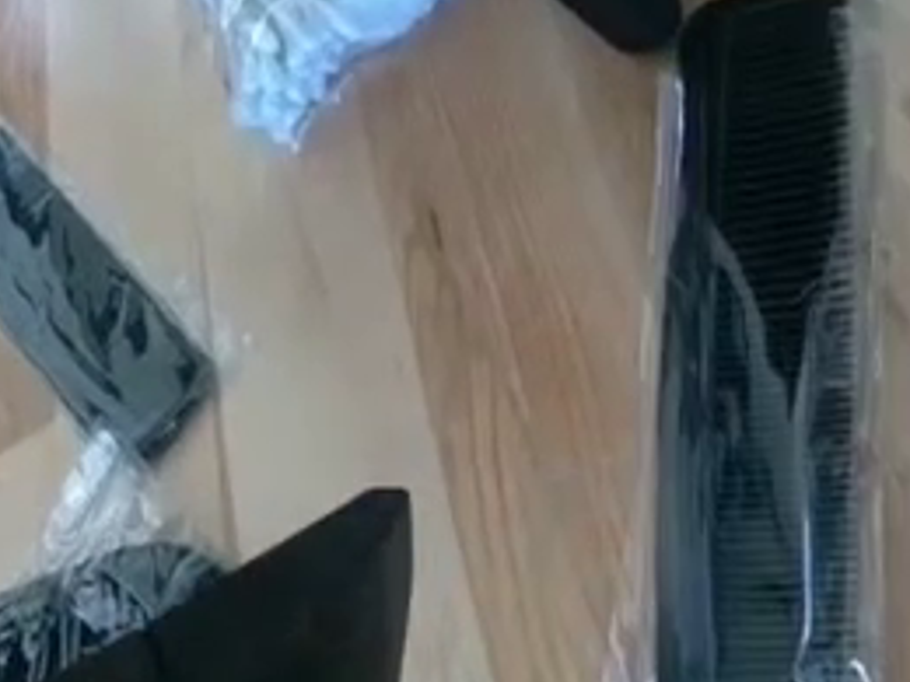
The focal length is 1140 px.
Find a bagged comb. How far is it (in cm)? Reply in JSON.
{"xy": [761, 375], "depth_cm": 17.1}
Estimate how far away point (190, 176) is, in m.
0.252
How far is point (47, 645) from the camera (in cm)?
20.7
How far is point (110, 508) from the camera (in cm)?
22.2
